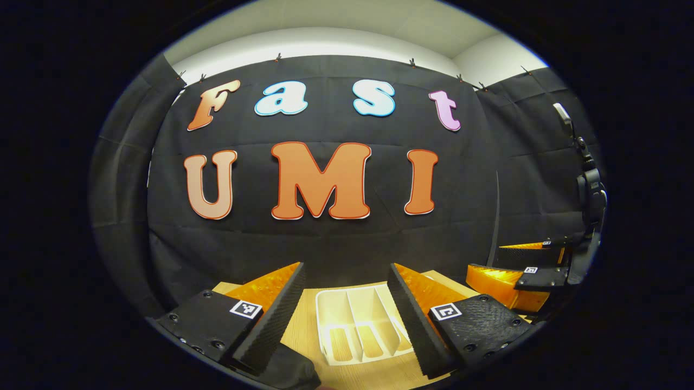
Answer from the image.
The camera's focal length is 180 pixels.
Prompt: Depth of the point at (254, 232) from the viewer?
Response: The estimated depth of the point at (254, 232) from the camera is 55.3 cm.

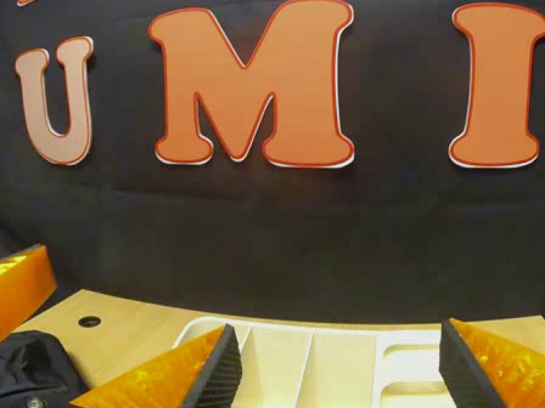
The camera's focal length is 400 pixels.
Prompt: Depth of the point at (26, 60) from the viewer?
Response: The estimated depth of the point at (26, 60) from the camera is 73.1 cm.

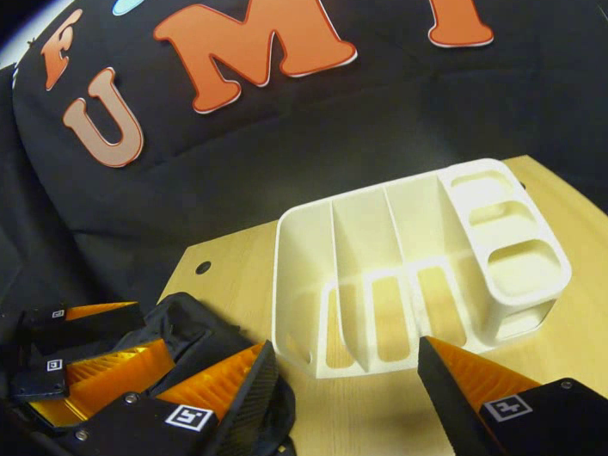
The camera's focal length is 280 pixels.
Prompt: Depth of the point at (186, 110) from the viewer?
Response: The estimated depth of the point at (186, 110) from the camera is 52.9 cm.

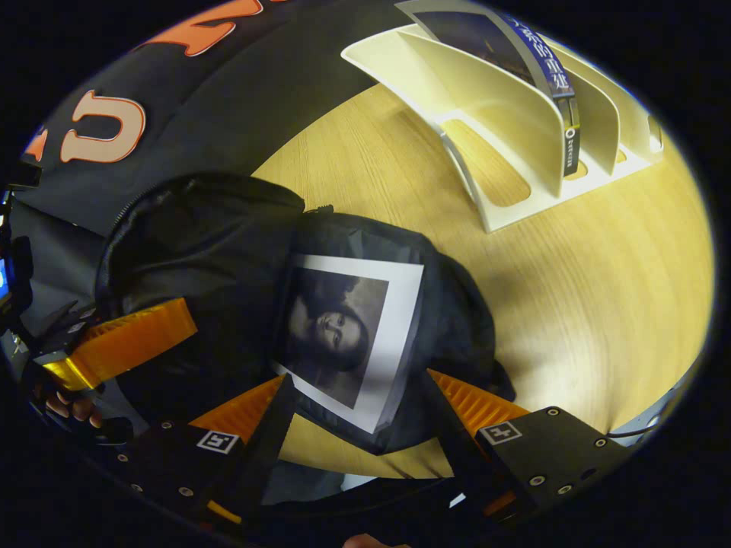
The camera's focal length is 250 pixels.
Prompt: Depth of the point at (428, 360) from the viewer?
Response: The estimated depth of the point at (428, 360) from the camera is 17.6 cm.

